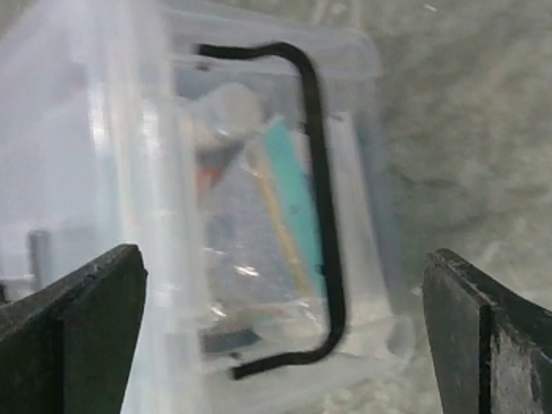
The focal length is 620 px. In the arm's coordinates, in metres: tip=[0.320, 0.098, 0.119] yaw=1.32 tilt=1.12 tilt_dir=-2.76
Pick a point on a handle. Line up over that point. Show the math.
Handle: at (287, 52)
Spot straight below the gripper: (545, 218)
Gap right in the image ≈ -0.054 m
Gap up in the image ≈ 0.057 m
Image right, in the arm's axes = (cos(yaw), sin(yaw)) = (cos(1.32), sin(1.32)) = (0.248, 0.969)
Image up, in the arm's axes = (-sin(yaw), cos(yaw)) = (-0.969, 0.248)
Move = gap right · image right + gap up · image up = -0.054 · (0.248, 0.969) + 0.057 · (-0.969, 0.248) = (-0.069, -0.038) m
Target = tip + move = (0.320, 0.098) + (-0.069, -0.038) = (0.251, 0.060) m
Distance to move = √((-0.069)² + (-0.038)²) = 0.079 m
Lined up before moving (within 0.02 m)? 0.079 ≥ 0.02, so no
